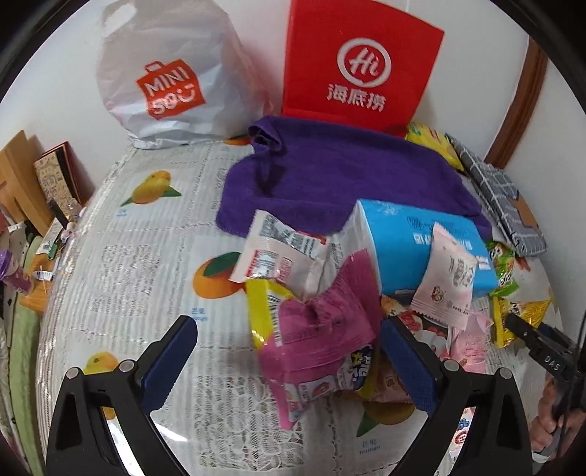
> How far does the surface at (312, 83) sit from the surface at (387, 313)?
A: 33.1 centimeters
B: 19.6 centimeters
A
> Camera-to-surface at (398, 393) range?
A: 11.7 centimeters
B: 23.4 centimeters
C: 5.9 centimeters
A
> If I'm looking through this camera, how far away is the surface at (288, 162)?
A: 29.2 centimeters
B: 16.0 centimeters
A
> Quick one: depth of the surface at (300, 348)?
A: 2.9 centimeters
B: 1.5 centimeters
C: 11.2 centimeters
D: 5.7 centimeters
C
